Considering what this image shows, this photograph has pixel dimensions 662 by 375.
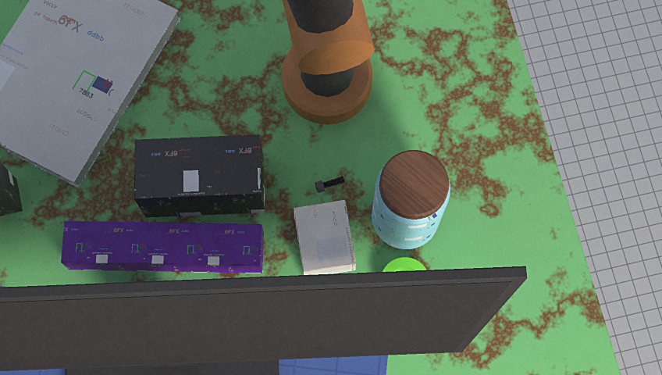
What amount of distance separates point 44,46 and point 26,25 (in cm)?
3.3

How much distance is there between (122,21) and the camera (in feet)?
4.007

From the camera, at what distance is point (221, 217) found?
118.3cm

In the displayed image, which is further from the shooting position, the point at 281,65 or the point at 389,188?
the point at 281,65

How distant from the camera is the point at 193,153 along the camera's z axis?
3.690 feet

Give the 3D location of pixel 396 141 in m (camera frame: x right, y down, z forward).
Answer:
(0.073, -0.050, 1.208)

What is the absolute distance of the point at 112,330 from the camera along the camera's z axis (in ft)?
2.709

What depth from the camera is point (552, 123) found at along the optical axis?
2.218 m

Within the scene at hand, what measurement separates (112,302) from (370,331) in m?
0.247

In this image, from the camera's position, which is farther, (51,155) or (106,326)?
(51,155)

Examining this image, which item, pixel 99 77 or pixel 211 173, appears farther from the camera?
pixel 99 77

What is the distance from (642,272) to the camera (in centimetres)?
213.4

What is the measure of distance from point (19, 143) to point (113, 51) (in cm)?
14.3

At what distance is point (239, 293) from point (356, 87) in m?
0.521

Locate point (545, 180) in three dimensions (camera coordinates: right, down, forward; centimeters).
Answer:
(23.4, -0.8, 119.6)

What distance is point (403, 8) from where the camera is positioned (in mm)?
1252

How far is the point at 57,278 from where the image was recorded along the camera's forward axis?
1.164 m

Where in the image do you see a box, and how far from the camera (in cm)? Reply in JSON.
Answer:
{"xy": [199, 176], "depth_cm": 111.8}
